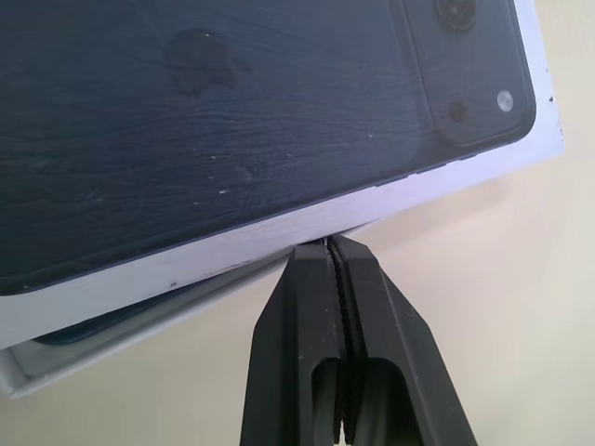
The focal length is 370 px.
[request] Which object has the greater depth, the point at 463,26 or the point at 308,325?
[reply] The point at 463,26.
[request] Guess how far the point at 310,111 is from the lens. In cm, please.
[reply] 9.1cm.
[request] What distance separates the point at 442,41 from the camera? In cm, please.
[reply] 10.7cm.
